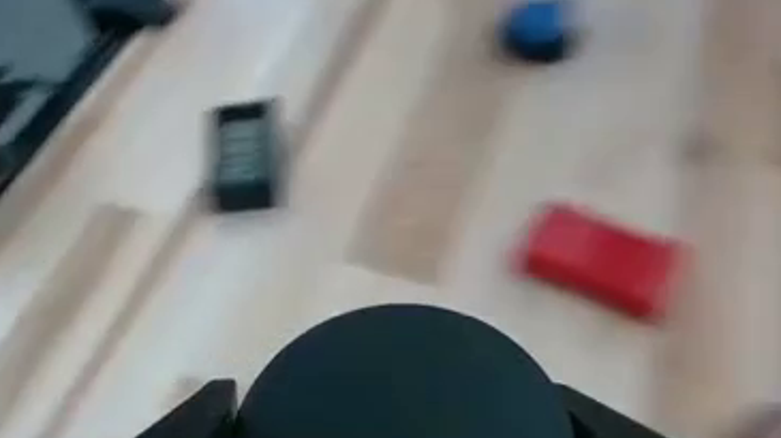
Which side edge of the frame is the block seen at x=587, y=255 closest to: right or left?
A) right B) left

A)

If this photo were printed as a transparency, would the block seen at x=587, y=255 appear on the left or right when viewed face-down?
A) left B) right

A)

